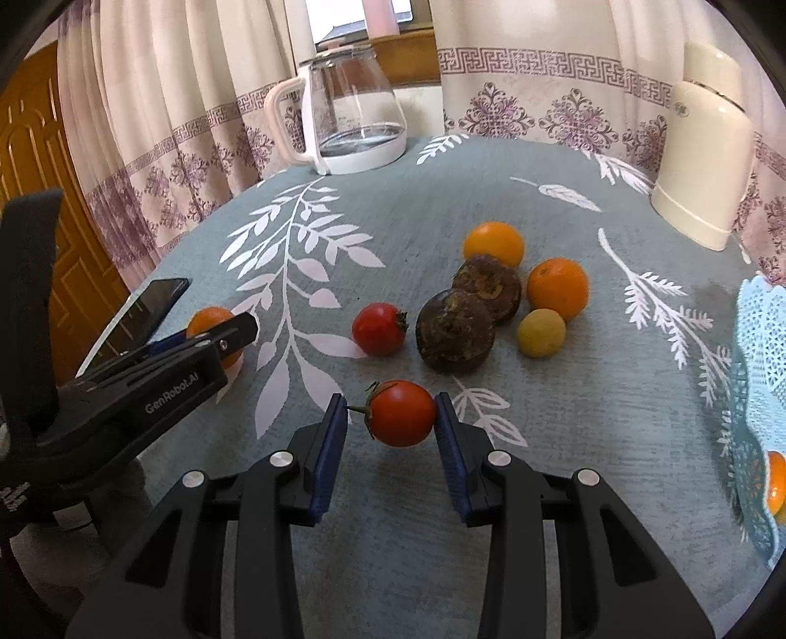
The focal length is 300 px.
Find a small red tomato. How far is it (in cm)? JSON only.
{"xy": [399, 412], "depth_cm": 10.7}
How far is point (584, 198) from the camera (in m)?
0.254
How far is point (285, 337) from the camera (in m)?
0.190
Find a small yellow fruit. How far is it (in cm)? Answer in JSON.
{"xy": [540, 331], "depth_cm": 14.2}
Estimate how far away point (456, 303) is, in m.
0.148
